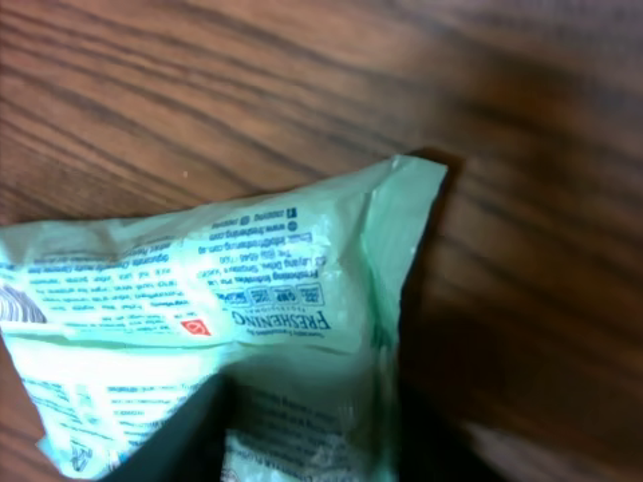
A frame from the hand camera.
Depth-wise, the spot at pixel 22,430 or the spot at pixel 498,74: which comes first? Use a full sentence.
Of the spot at pixel 22,430 and the spot at pixel 498,74, the one in front from the camera's view is the spot at pixel 498,74.
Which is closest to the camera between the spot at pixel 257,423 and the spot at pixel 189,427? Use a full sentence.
In this photo, of the spot at pixel 257,423 and the spot at pixel 189,427, the one closer to the camera is the spot at pixel 189,427.
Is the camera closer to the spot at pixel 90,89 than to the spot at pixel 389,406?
no
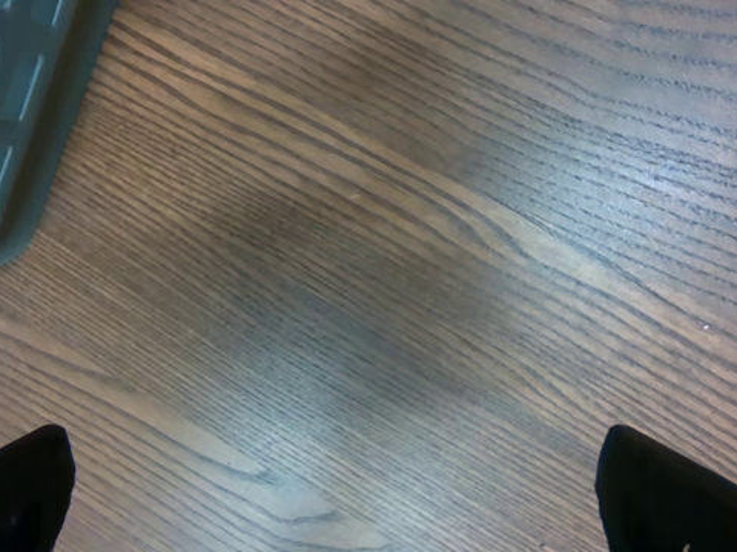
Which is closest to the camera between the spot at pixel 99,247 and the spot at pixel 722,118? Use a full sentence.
In this photo, of the spot at pixel 99,247 and the spot at pixel 722,118, the one closer to the camera is the spot at pixel 722,118.
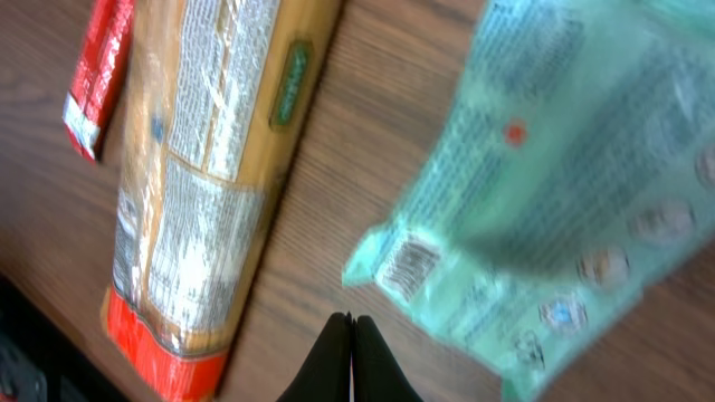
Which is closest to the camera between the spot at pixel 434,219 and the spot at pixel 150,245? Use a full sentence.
In this photo, of the spot at pixel 434,219 and the spot at pixel 150,245, the one closer to the camera is the spot at pixel 434,219.
